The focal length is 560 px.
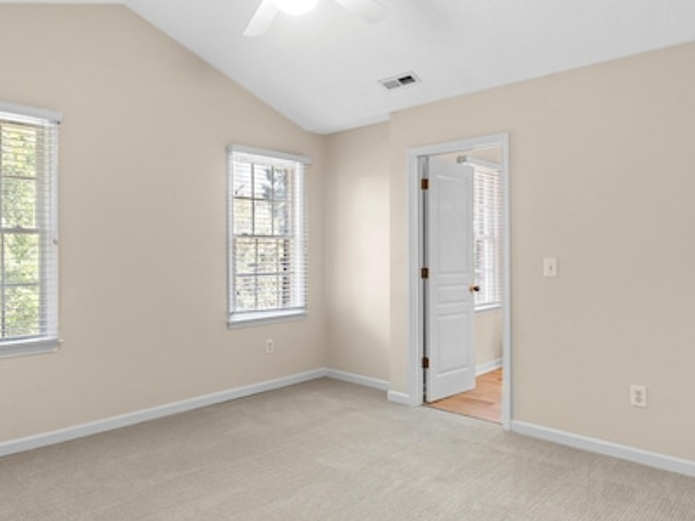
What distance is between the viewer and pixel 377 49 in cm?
383

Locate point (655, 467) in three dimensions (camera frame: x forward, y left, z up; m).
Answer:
(3.40, -1.73, -1.18)

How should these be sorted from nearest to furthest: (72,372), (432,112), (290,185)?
(72,372) → (432,112) → (290,185)

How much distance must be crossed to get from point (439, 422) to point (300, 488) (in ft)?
4.96

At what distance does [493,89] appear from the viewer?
158 inches

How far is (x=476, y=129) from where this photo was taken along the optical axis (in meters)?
4.12

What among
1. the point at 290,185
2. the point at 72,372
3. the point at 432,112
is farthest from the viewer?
the point at 290,185

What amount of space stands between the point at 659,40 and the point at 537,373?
2108 millimetres

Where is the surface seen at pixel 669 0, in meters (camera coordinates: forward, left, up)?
(3.03, -1.62, 1.32)

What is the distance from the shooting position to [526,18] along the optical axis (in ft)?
10.8

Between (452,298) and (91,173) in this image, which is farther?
(452,298)

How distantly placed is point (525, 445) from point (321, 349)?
2.24 m

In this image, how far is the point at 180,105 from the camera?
4.17 metres

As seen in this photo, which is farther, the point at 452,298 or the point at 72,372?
the point at 452,298

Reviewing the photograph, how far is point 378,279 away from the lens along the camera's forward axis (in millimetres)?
5089

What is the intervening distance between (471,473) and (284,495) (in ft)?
3.54

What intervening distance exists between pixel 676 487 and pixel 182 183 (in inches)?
143

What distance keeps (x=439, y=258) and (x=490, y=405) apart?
48.8 inches

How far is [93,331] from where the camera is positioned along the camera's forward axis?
3631 millimetres

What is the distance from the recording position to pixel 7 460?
312 cm

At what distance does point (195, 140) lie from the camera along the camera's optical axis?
4.29 m

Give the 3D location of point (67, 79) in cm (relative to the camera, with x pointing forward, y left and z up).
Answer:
(349, 185, 119)

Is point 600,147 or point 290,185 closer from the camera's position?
point 600,147
